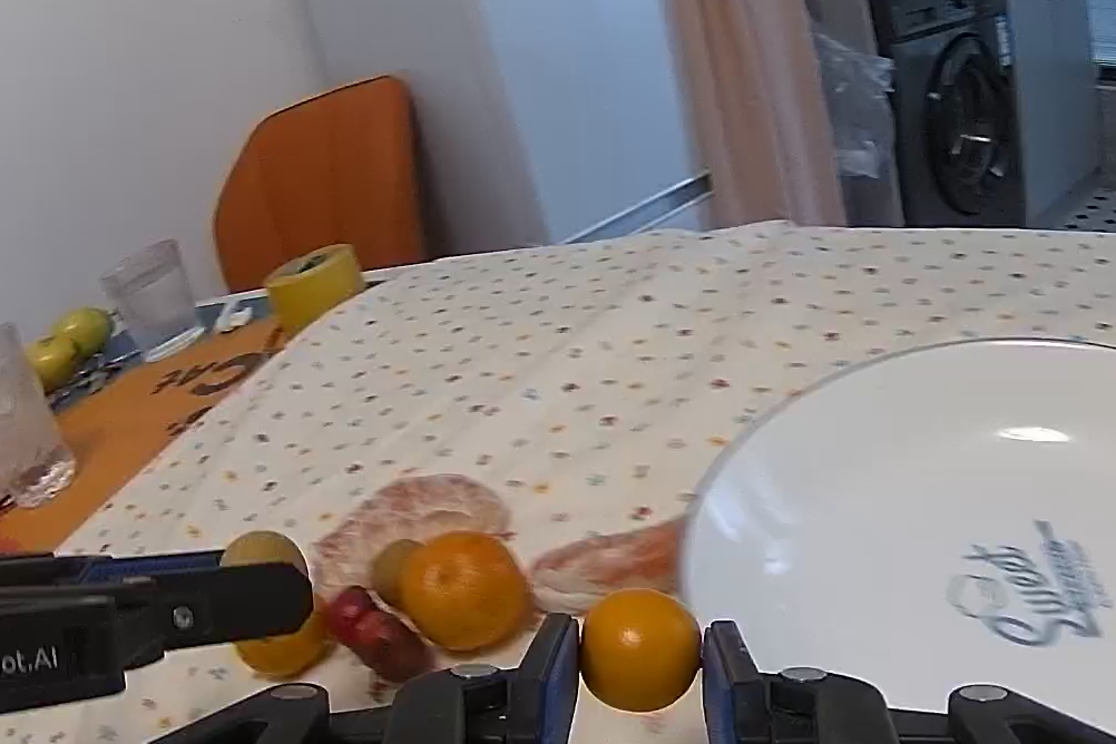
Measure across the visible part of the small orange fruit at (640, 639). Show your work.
Real size ≈ 2.2 cm
Edge pixels: (640, 588), (640, 713)
Size in pixels = 713 − 588 = 125 px
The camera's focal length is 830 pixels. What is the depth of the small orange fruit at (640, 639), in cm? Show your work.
Distance = focal length × real size ÷ size in pixels = 830 × 2.2 ÷ 125 = 14.6 cm
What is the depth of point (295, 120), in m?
1.234
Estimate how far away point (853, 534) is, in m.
0.277
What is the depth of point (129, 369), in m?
0.710
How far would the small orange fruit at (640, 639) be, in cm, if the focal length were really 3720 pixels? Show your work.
Distance = focal length × real size ÷ size in pixels = 3720 × 2.2 ÷ 125 = 65.5 cm
